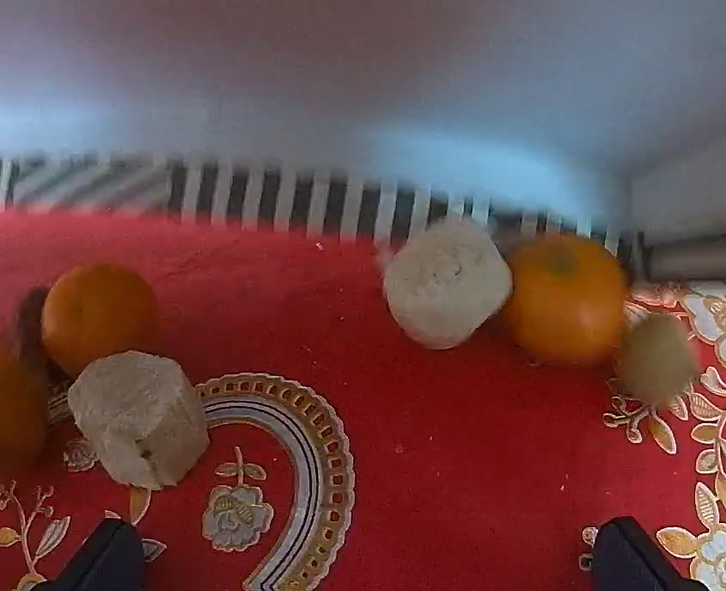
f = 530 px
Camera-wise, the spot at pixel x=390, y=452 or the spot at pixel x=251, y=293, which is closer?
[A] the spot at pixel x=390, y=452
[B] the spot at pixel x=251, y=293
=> [A]
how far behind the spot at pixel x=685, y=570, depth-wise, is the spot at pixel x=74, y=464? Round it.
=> 1in.
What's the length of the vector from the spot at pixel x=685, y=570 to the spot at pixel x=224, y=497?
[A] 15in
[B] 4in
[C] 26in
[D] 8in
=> [B]
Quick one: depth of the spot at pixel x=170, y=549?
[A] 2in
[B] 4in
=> [B]
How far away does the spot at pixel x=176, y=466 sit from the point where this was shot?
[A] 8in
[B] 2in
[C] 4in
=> [C]
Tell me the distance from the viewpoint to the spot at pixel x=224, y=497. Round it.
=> 5in.
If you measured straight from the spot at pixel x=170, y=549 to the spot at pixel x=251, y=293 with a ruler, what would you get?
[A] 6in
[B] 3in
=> [B]
